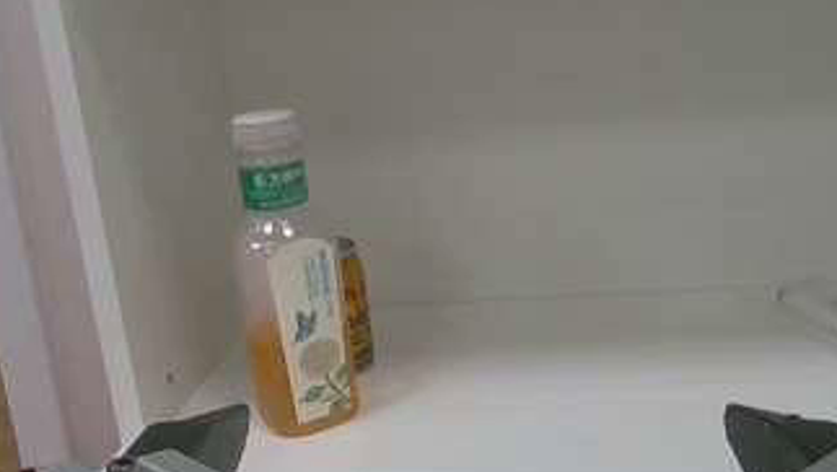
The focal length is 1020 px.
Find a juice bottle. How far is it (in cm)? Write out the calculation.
Position in the image: (304, 382)
Edge pixels: (267, 113), (310, 431)
Span in the image = √((310 - 267)² + (431 - 113)²) = 321 px
Actual span ≈ 20.2 cm
Distance from the camera = focal length · actual span / span in the image = 1020 · 20.2 / 321 = 64.2 cm
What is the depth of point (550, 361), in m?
0.721
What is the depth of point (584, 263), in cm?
82.6
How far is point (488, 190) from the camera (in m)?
0.822
